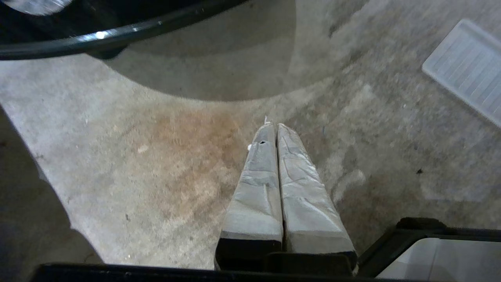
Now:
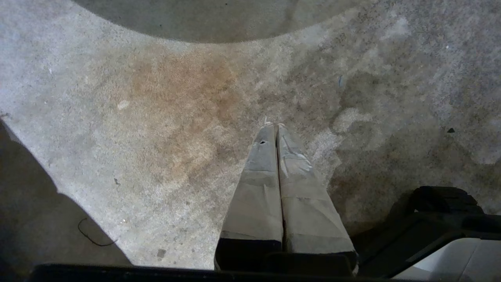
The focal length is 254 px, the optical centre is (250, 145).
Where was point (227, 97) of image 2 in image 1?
[231, 143]
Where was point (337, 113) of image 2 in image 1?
[323, 157]
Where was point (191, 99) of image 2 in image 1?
[200, 145]
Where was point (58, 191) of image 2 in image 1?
[72, 227]
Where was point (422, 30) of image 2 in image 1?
[383, 94]
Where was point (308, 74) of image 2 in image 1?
[297, 125]
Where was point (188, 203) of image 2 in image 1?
[191, 238]
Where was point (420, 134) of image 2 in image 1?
[395, 174]
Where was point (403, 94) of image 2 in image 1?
[376, 142]
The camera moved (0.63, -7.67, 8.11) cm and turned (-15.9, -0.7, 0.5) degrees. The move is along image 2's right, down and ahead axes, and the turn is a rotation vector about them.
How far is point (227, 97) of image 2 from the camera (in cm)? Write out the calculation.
In image 1: (231, 143)
Lens distortion: small
Corrected for the turn = (231, 143) rotated by (15.9, 0.7, -0.5) degrees = (233, 71)
Shift in y = 71 − 97 = -26 px
Pixels from centre = 71 − 145 = -74 px
Depth = (focal length × move down − pixels from centre × move ahead) / shift = (254 × (-7.67) − (-74) × 8.11) / (-26) = (-1948.18 − (-600.14)) / (-26) = -1348.04 / (-26) = 51.8 cm
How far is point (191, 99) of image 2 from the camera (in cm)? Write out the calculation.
In image 1: (200, 145)
Lens distortion: small
Corrected for the turn = (200, 145) rotated by (15.9, 0.7, -0.5) degrees = (201, 73)
Shift in y = 73 − 99 = -26 px
Pixels from centre = 73 − 145 = -72 px
Depth = (focal length × move down − pixels from centre × move ahead) / shift = (254 × (-7.67) − (-72) × 8.11) / (-26) = (-1948.18 − (-583.92)) / (-26) = -1364.26 / (-26) = 52.5 cm
